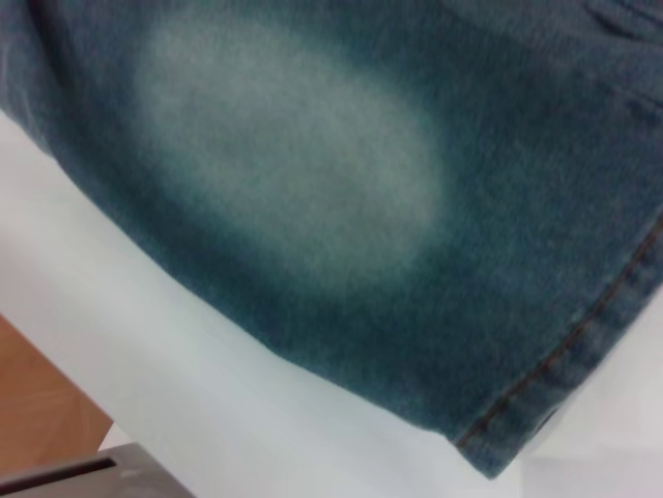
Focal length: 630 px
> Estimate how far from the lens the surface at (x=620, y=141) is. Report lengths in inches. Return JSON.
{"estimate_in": 9.3}
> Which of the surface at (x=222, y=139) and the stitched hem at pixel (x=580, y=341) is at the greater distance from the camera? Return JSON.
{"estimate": "surface at (x=222, y=139)"}
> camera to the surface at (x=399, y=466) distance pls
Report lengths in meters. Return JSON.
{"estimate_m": 0.258}
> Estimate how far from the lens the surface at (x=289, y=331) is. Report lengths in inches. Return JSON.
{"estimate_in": 10.6}
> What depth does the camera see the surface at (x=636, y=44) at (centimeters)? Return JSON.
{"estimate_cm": 23.3}
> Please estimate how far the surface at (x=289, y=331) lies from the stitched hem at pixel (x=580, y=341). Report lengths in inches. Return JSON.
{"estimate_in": 4.6}
